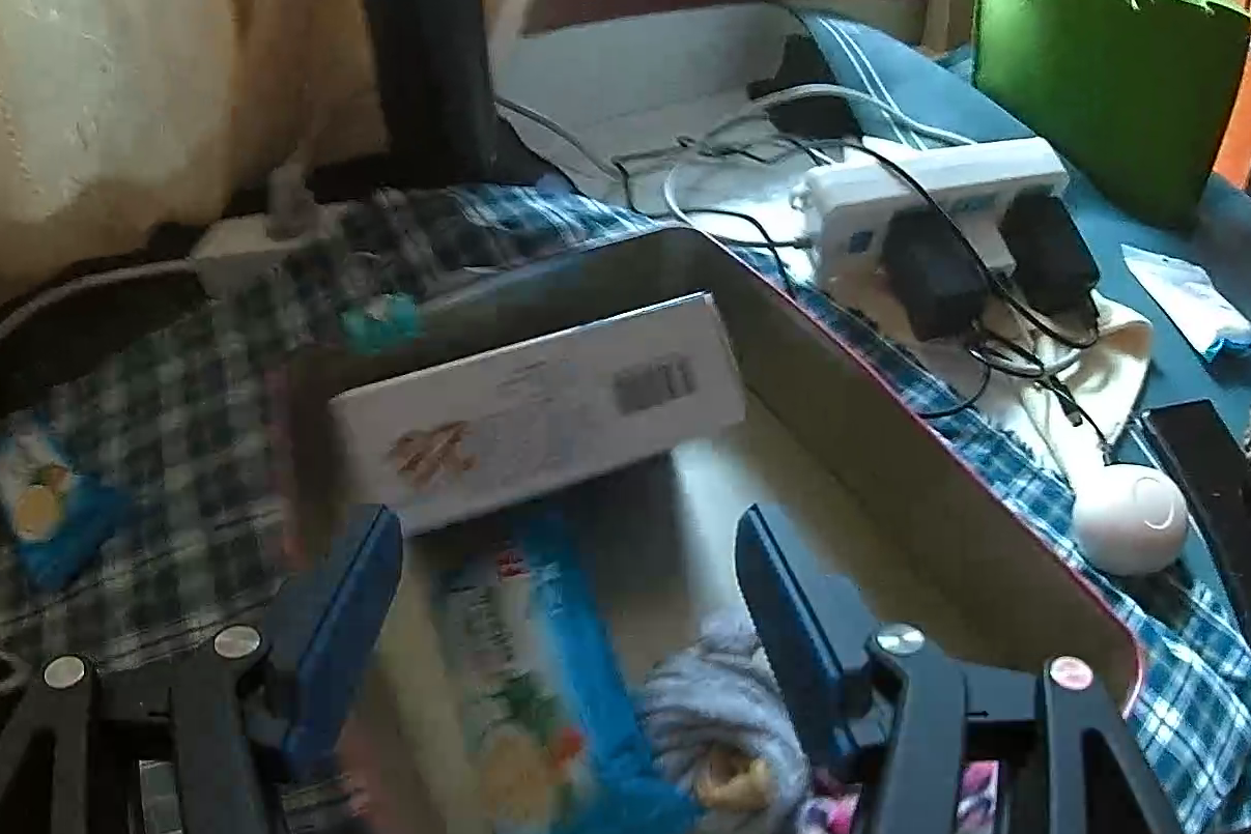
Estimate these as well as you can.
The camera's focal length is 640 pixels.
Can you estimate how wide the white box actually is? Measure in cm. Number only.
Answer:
4.1
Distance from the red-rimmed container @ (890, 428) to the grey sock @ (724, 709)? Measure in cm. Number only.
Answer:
10.3
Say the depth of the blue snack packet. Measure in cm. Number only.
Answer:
13.7
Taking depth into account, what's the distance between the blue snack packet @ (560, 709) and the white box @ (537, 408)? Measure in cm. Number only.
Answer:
7.9
